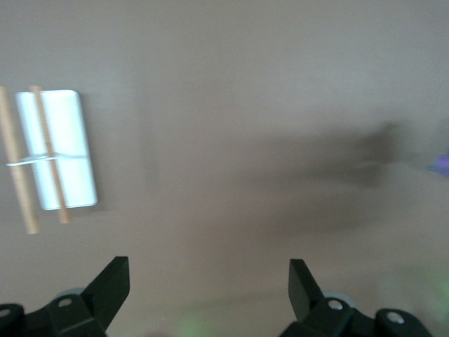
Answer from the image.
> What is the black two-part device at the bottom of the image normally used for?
Gripping and holding objects.
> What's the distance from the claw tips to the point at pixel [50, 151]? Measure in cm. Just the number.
42.6
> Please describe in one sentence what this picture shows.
The picture shows a plain greyish surface viewed from above a black two-fingered gripper, with a pale blue rectangular object and two thin tan sticks at the left, a blurred dark shadow, and a small part of a purple object at the right edge.
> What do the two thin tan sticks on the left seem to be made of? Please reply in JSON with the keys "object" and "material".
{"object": "two thin tan sticks", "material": "wood"}
